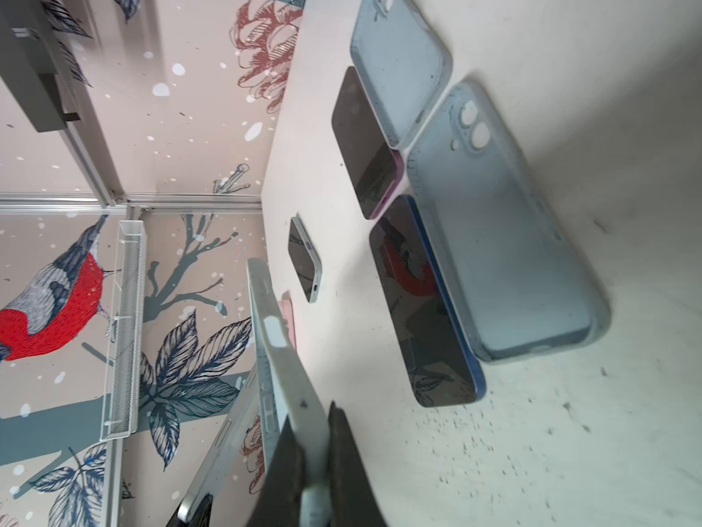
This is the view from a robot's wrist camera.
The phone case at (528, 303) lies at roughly 6.4 inches from the camera.
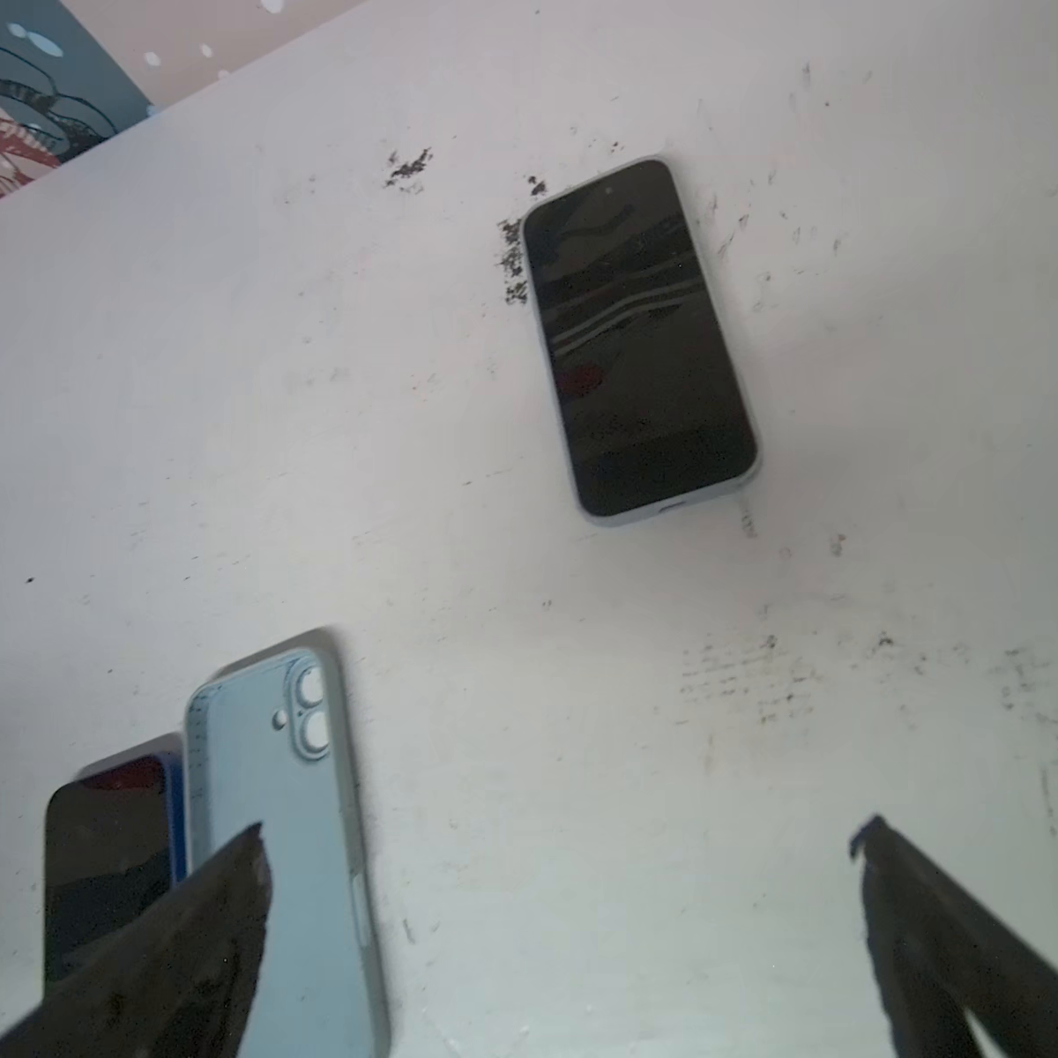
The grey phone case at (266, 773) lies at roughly 10.0 inches from the camera.
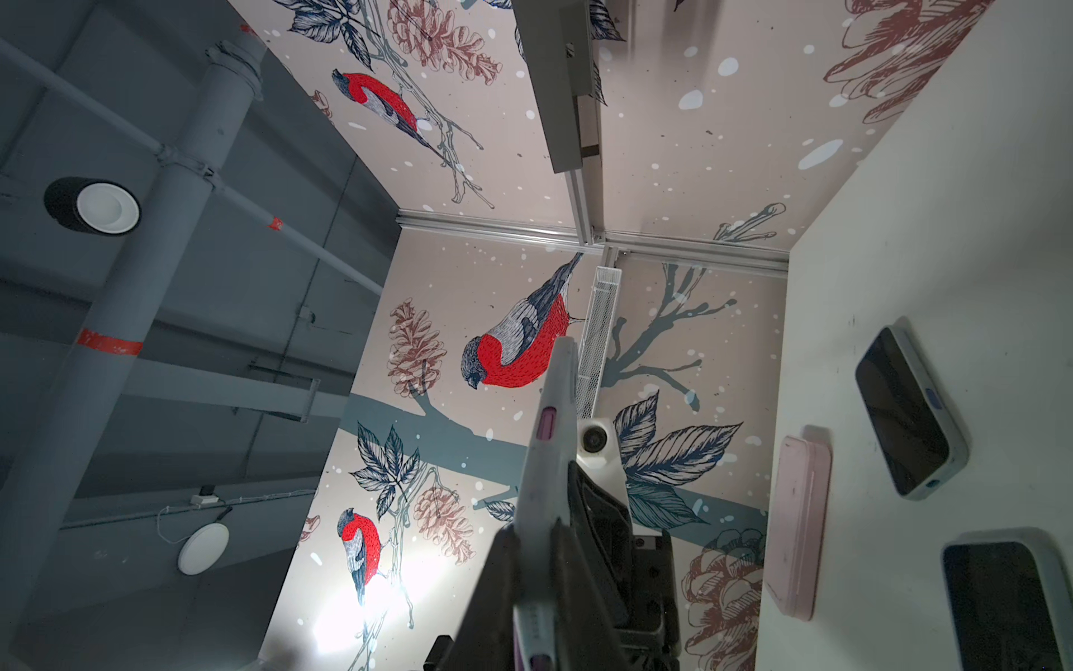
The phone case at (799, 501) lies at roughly 18.7 inches from the camera.
